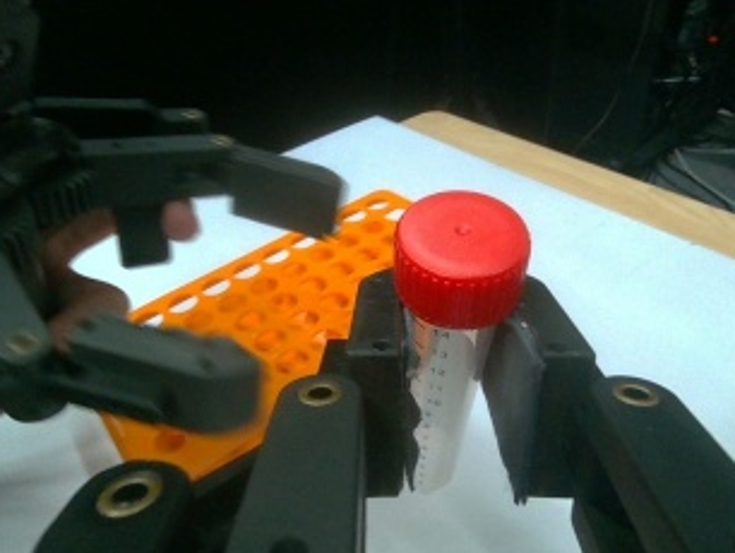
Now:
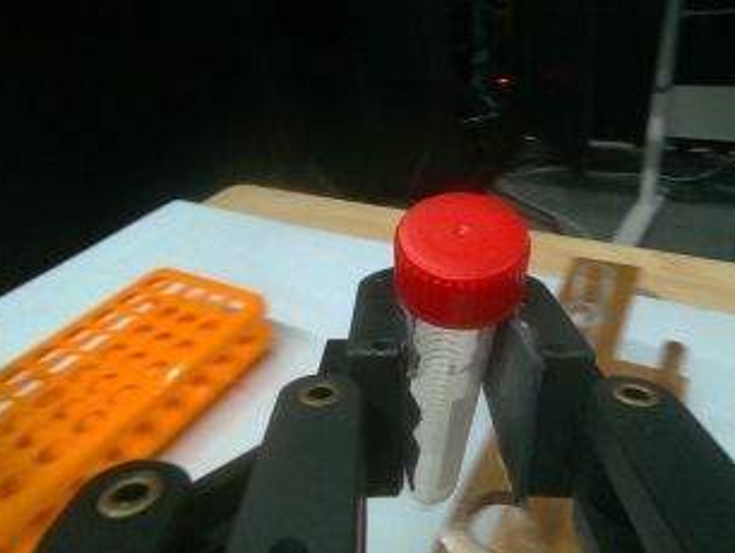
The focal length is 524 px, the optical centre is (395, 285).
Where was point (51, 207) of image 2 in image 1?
[238, 99]
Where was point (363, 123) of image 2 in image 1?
[548, 64]
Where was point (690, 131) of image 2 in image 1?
out of view
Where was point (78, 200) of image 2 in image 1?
[261, 96]
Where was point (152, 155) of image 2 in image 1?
[333, 62]
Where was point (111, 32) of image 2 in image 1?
out of view
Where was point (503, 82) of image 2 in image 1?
[713, 41]
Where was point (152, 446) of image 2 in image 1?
hidden
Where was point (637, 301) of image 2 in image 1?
out of view
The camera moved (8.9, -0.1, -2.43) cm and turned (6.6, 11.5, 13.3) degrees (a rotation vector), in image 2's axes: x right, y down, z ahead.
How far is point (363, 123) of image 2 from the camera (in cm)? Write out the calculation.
Match in image 1: (548, 64)
Lens distortion: small
With the camera's turn undone = (548, 64) rotated by (-6.6, -11.5, -13.3) degrees = (392, 122)
Disparity in x = 392 - 363 = 29 px
Pixels from centre = 392 - 395 = -3 px
Depth = (focal length * move right - pixels from centre * move ahead) / disparity = (524 * 8.9 - (-3) * (-2.43)) / 29 = (4663.6 - 7.29) / 29 = 4656.31 / 29 = 160.6 cm
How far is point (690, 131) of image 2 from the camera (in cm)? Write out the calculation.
Match in image 1: out of view, so can't triangulate
Estimated depth: about 152.4 cm
